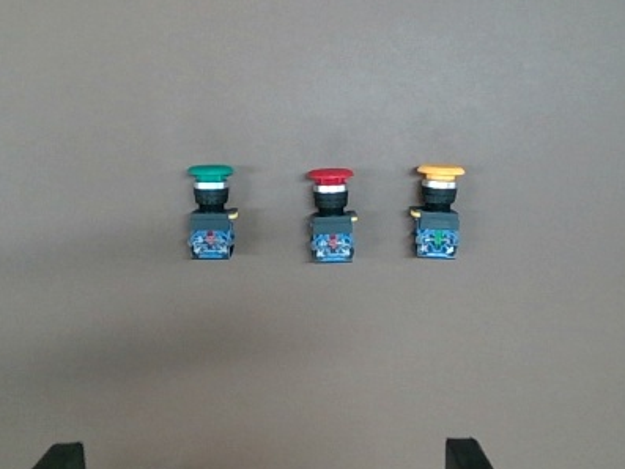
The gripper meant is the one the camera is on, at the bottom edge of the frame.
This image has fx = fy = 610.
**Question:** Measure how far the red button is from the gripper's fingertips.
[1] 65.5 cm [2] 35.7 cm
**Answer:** 2

